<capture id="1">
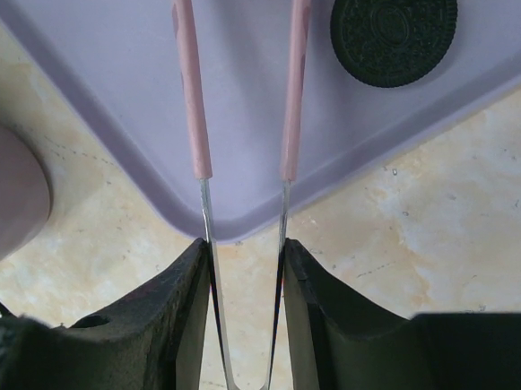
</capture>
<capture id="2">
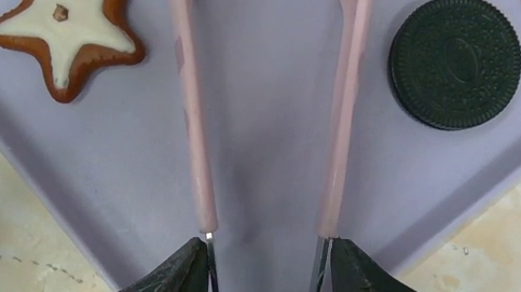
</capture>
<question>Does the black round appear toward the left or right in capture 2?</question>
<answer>Right.</answer>
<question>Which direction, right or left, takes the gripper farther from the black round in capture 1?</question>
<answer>Left.</answer>
